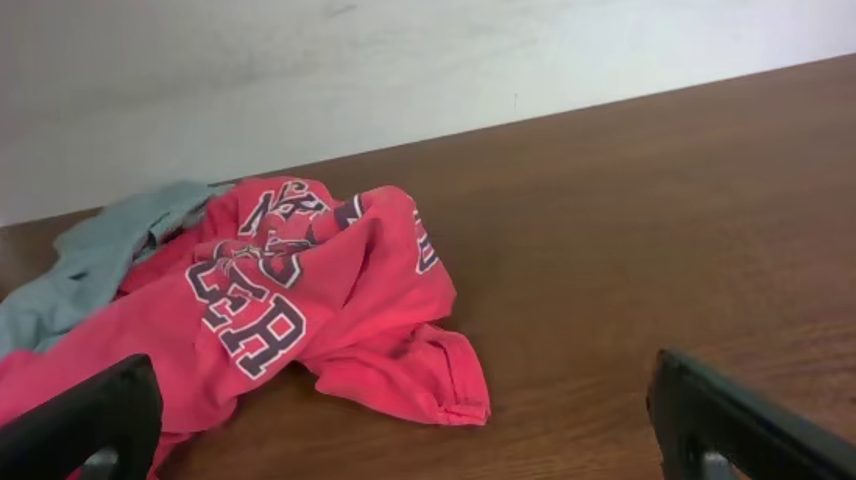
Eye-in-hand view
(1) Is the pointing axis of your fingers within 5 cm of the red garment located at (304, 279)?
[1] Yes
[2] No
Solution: 2
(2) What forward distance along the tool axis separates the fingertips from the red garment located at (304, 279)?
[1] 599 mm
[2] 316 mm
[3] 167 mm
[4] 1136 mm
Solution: 3
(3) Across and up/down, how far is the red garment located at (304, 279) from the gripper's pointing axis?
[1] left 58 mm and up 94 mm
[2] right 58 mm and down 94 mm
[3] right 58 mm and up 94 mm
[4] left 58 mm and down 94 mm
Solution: 4
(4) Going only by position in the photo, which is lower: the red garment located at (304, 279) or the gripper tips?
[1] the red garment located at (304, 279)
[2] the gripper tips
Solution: 2
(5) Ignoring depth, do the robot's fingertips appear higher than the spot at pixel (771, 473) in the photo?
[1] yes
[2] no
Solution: 1
